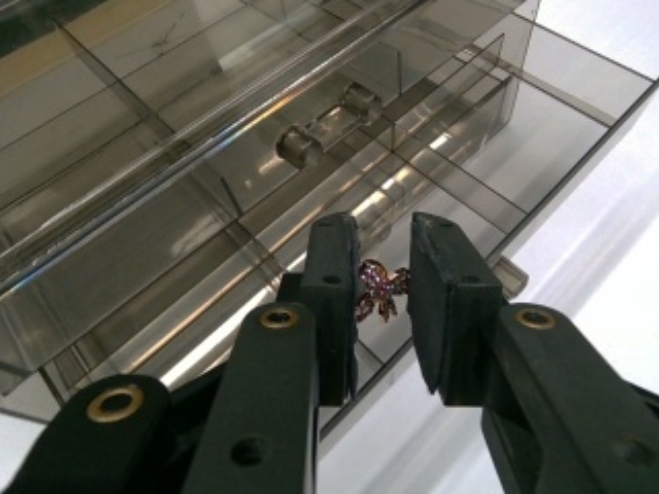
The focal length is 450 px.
Comparing the point at x=303, y=64 with the point at x=445, y=46, the nearer to the camera is the point at x=303, y=64.
Comparing the point at x=468, y=410 with the point at x=241, y=213, the nearer to the camera is the point at x=241, y=213.
Comparing the point at x=503, y=175 with the point at x=99, y=229, the nearer to the camera is the point at x=99, y=229.
The actual distance between the point at x=99, y=229 and the point at x=445, y=46 is close to 5.1in.
Along the camera's viewing axis, the point at x=371, y=58 is 5.4in out.
